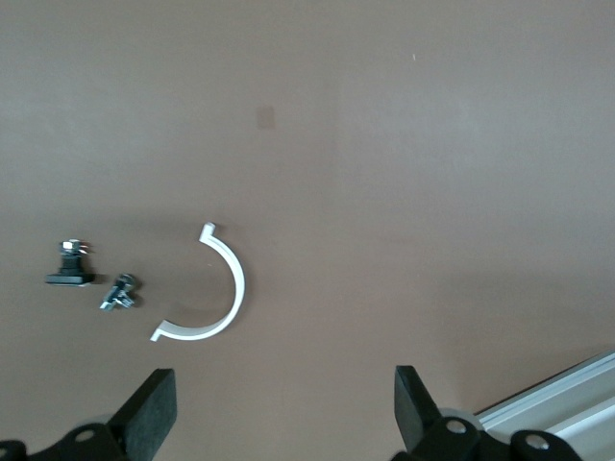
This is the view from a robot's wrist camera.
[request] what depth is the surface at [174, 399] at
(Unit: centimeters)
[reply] 15.5
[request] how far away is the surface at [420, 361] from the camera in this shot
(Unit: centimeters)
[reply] 57.8
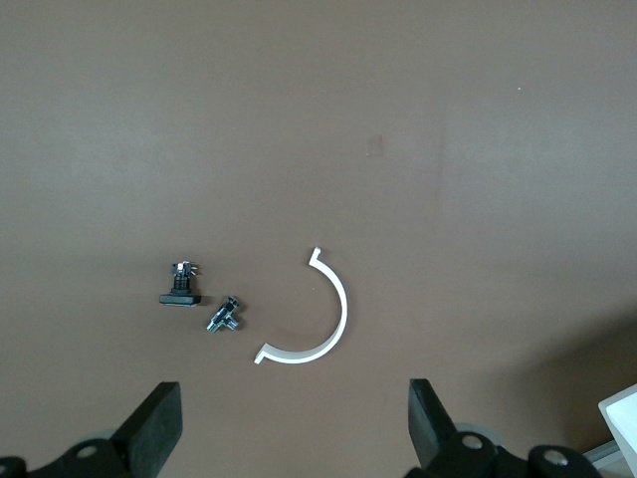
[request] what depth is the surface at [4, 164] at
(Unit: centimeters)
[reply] 56.8
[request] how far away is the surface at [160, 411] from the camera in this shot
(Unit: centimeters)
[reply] 13.0
